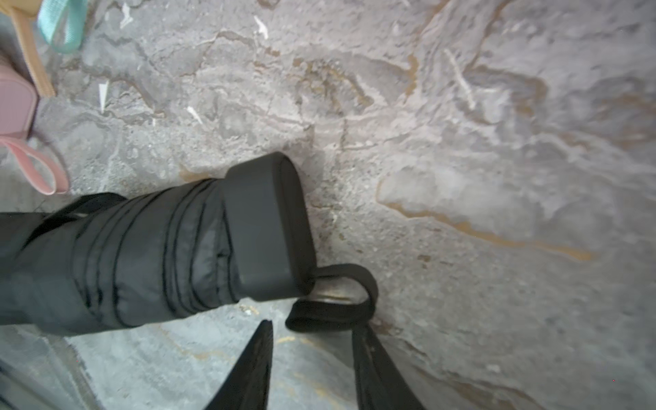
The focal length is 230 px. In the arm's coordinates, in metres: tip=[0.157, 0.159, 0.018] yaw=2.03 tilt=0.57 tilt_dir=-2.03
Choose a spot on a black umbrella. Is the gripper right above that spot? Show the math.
Black umbrella: at (141, 248)
Where the gripper would land: (321, 326)
Offset right in the image ≈ -0.071 m
Offset up in the image ≈ 0.032 m
Image right, in the arm's axes = (cos(yaw), sin(yaw)) = (cos(2.03), sin(2.03)) = (-0.443, 0.896)
Image up, in the arm's axes = (-sin(yaw), cos(yaw)) = (-0.896, -0.443)
Move = offset right * image right + offset up * image up = -0.071 * (-0.443, 0.896) + 0.032 * (-0.896, -0.443) = (0.003, -0.078) m
Target = tip + move = (0.157, 0.159) + (0.003, -0.078) = (0.160, 0.081) m
Length of the move = sqrt(0.003^2 + (-0.078)^2) = 0.078 m
Lined up (within 0.02 m)? 0.078 >= 0.02, so no
